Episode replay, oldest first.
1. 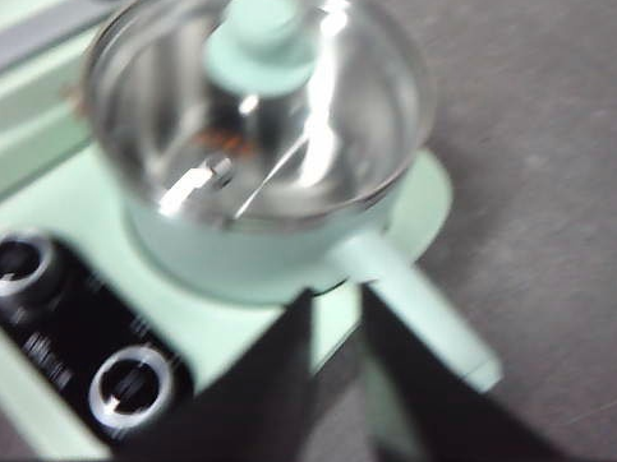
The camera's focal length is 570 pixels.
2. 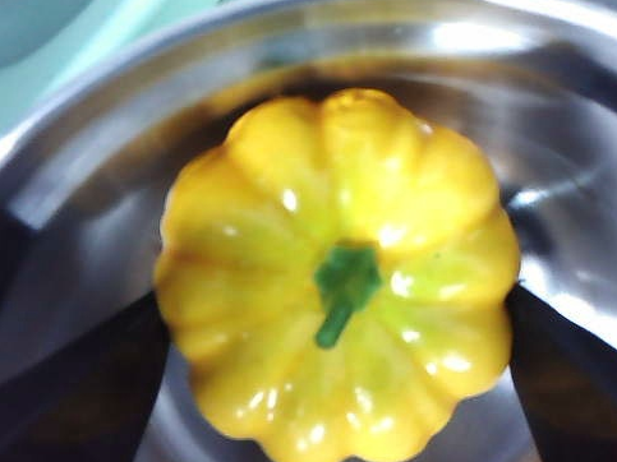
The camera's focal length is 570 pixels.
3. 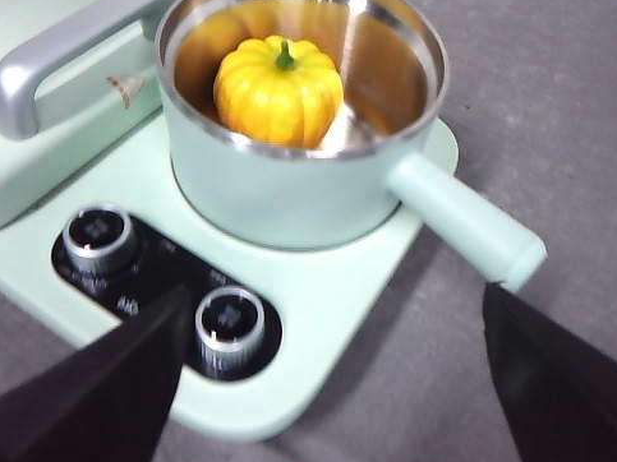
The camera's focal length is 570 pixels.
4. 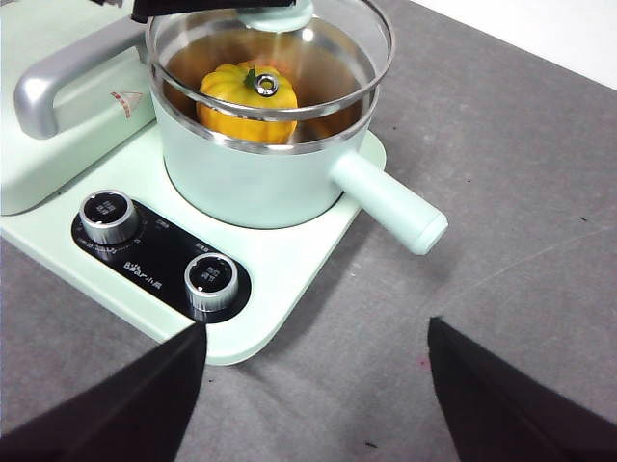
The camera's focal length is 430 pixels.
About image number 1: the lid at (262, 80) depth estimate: 241 mm.
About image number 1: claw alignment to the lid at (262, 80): 31 mm to the left, 19 mm up.
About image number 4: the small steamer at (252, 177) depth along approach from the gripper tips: 169 mm.
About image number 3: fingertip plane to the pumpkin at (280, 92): 226 mm.
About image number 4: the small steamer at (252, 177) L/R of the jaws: Left.
